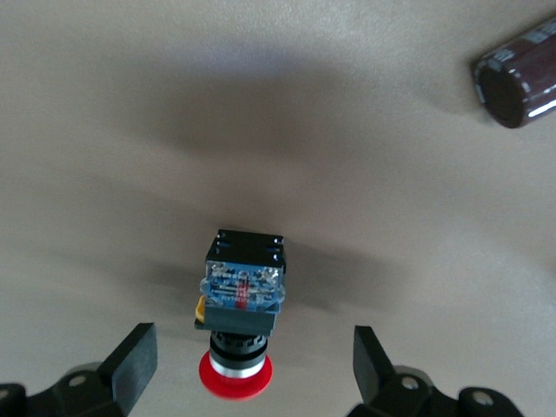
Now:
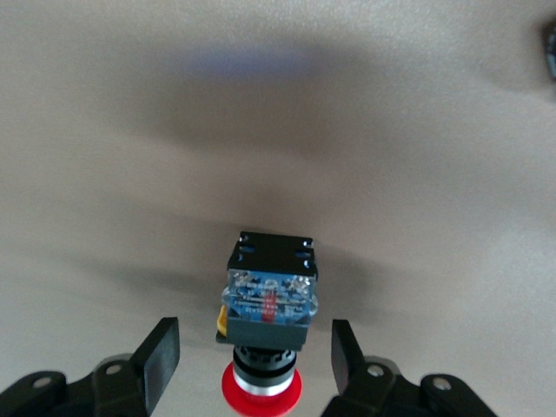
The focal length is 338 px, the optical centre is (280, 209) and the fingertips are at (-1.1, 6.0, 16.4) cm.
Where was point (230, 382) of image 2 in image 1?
[207, 367]
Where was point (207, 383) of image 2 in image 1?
[185, 372]
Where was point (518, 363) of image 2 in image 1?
[465, 351]
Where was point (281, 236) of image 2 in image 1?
[255, 234]
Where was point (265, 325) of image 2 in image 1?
[238, 312]
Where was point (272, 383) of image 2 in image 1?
[245, 366]
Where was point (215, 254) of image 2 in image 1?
[195, 248]
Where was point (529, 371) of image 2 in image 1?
[475, 358]
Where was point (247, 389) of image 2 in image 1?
[222, 372]
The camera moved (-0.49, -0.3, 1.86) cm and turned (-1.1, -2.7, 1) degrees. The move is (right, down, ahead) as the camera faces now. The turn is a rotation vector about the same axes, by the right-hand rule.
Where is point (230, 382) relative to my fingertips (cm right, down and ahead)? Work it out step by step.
In image 1: (207, 367)
Lens distortion: small
With the camera's turn undone = (207, 367) rotated by (1.1, 2.7, -1) degrees = (227, 359)
Parallax in y = 359 - 382 = -23 px
Pixels from centre = 359 - 209 = 150 px
Depth = (focal length * move down - pixels from centre * move ahead) / parallax = (338 * (-0.3) - 150 * 1.86) / (-23) = (-101.4 - 279) / (-23) = -380.4 / (-23) = 16.5 cm
Right of the camera = (x - centre x) * depth / focal length = (230 - 280) * 16.5 / 338 = -2.4 cm
Down from the camera = (y - centre y) * depth / focal length = (382 - 209) * 16.5 / 338 = 8.4 cm
From the fingertips = (right, down, depth) - fingertips = (-2.4, 8.4, 16.5) - (-1.1, 6.0, 16.4) = (-1.3, 2.4, 0.1) cm
Would closing now pinch that exact spot? no
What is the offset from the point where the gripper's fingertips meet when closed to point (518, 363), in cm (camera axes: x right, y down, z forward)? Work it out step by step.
In image 1: (465, 351)
Lens distortion: small
With the camera's turn undone = (465, 351) rotated by (1.1, 2.7, -1) degrees = (487, 344)
Parallax in x = 487 - 518 = -31 px
Pixels from centre = 487 - 280 = 207 px
Depth = (focal length * move right - pixels from centre * move ahead) / parallax = (338 * (-0.49) - 207 * 1.86) / (-31) = (-165.62 - 385.02) / (-31) = -550.64 / (-31) = 17.8 cm
Right of the camera ~ 12.7 cm
Down from the camera ~ 8.2 cm
From the fingertips = (right, down, depth) - fingertips = (12.7, 8.2, 17.8) - (-1.1, 6.0, 16.4) = (13.8, 2.2, 1.4) cm
Would closing now pinch that exact spot? no
